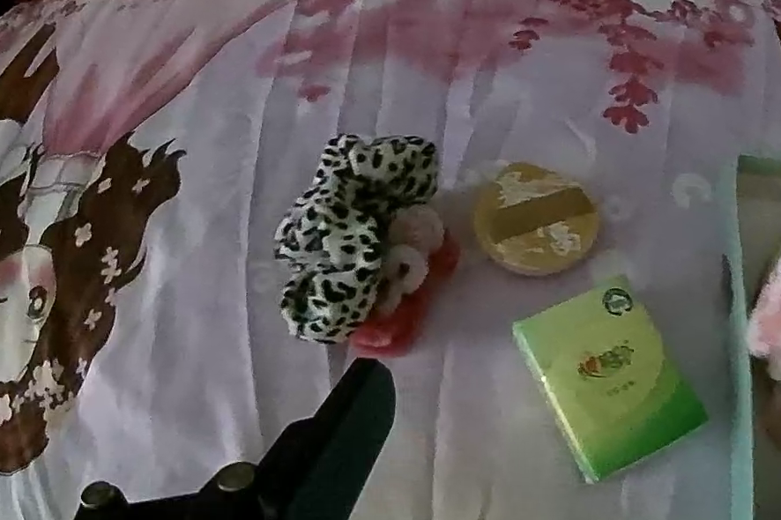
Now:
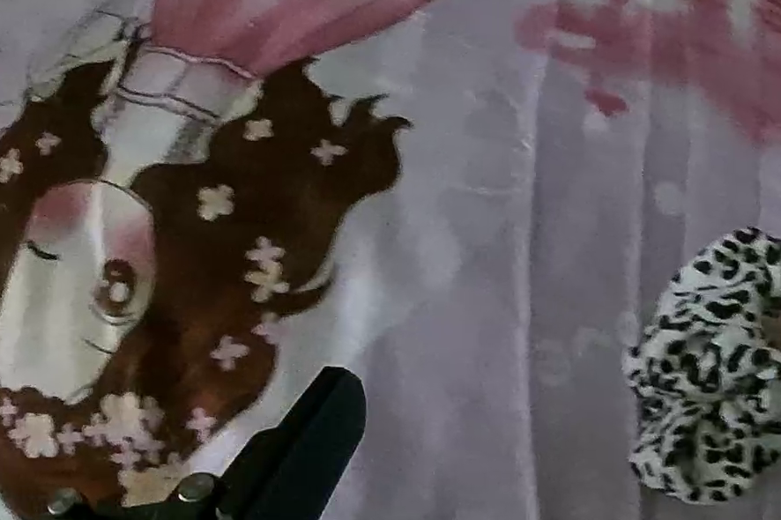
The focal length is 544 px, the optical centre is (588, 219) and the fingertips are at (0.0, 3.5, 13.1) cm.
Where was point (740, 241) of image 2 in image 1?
[332, 145]
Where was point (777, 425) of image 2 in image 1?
[343, 262]
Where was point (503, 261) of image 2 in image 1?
[234, 218]
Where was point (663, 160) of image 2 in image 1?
[355, 118]
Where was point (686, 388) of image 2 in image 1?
[289, 253]
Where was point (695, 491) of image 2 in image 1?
[299, 326]
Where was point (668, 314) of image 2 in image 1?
[288, 210]
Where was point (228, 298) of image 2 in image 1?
[91, 287]
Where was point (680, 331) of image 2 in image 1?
[289, 217]
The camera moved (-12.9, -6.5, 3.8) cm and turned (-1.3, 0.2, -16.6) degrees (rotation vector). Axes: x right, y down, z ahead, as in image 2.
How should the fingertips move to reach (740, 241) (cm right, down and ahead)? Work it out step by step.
Match in image 1: (332, 145)
Lens distortion: too large to triangulate
Depth ≈ 15.0 cm
Right of the camera = (x - centre x) × depth / focal length = (740 - 588) × 15.0 / 544 = 4.2 cm
Down from the camera = (y - centre y) × depth / focal length = (241 - 219) × 15.0 / 544 = 0.6 cm
Offset = (right, down, depth) - fingertips = (4.2, 0.6, 15.0) - (0.0, 3.5, 13.1) = (4.2, -2.9, 1.9) cm
Between the fingers? no
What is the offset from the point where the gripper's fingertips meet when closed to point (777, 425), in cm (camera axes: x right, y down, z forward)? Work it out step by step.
Match in image 1: (343, 262)
Lens distortion: too large to triangulate
Depth ≈ 12.6 cm
Right of the camera ≈ 4.9 cm
Down from the camera ≈ 5.3 cm
Offset = (right, down, depth) - fingertips = (4.9, 5.3, 12.6) - (0.0, 3.5, 13.1) = (4.9, 1.8, -0.5) cm
Between the fingers? maybe
